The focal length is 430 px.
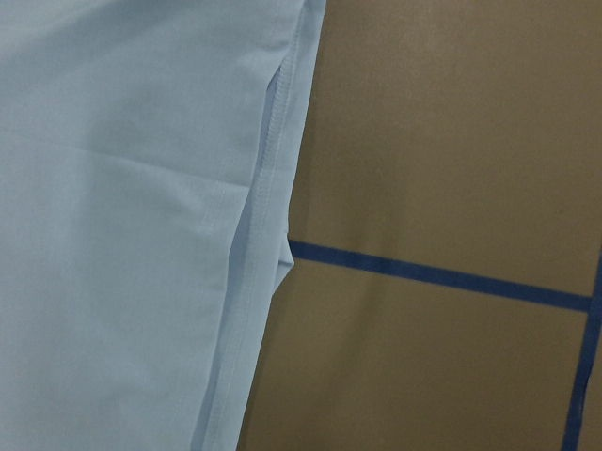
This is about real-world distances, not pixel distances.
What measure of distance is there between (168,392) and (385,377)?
0.401 feet

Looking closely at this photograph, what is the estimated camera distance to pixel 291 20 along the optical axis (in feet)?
0.805

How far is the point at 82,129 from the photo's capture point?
0.237 metres

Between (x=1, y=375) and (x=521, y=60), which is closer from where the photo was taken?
(x=1, y=375)

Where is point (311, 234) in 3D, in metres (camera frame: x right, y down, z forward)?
(0.006, 0.006, 0.249)

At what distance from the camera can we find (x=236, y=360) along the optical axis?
244mm

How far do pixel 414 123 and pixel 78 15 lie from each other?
0.646 feet

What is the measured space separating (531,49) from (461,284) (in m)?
0.145

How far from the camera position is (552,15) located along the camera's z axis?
0.258 m

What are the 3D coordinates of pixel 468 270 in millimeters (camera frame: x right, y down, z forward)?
(97, 27, 254)

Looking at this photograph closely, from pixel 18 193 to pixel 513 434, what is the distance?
12.32 inches

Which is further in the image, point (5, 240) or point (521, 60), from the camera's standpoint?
point (521, 60)

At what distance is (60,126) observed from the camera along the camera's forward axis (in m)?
0.237

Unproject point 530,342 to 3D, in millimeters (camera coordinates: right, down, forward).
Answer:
(135, 70, 256)

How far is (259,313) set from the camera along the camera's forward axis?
0.798 feet

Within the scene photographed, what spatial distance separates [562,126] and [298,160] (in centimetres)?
15.9

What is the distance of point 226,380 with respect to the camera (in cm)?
24.3

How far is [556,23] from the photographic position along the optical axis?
0.846 ft

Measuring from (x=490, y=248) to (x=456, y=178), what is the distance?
1.81 inches

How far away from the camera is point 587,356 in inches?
10.18
